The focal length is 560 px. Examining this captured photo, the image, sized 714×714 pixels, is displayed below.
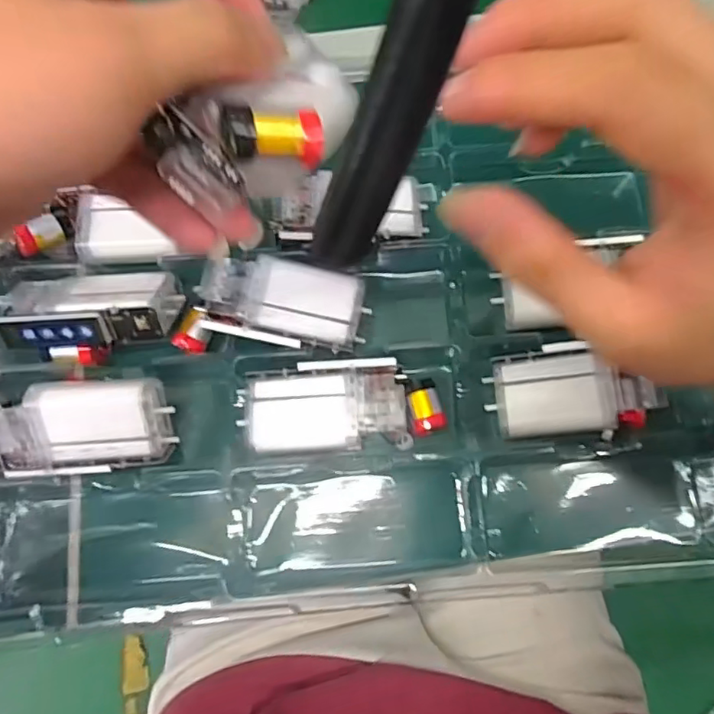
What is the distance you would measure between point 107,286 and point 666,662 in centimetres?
102.3

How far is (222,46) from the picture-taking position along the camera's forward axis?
0.151m

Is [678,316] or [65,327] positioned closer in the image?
[678,316]

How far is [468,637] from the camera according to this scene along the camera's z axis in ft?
1.374

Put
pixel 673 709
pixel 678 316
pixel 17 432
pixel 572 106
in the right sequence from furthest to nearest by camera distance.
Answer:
pixel 673 709 → pixel 17 432 → pixel 678 316 → pixel 572 106

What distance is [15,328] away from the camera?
0.295 meters

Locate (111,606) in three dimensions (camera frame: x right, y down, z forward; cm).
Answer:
(-12.3, 12.7, 30.4)

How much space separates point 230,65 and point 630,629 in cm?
106.3

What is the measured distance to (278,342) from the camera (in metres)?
0.290

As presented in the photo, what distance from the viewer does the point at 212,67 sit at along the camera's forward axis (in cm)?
15.1

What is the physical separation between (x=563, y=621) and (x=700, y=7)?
0.410m

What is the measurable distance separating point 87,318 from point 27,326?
0.030 m

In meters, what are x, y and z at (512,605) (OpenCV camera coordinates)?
(0.119, 0.188, 0.416)

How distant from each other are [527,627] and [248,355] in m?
0.297

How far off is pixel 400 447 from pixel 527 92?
194mm

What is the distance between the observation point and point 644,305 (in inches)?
5.72

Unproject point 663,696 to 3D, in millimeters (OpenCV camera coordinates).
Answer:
(506, 556, 877)

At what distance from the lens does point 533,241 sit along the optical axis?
147mm

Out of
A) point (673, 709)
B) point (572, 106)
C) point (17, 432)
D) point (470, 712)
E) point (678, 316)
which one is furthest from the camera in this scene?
point (673, 709)

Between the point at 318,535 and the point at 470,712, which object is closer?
the point at 318,535

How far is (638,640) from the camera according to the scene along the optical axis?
0.908 metres

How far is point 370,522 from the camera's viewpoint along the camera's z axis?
0.925ft

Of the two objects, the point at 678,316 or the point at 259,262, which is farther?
the point at 259,262
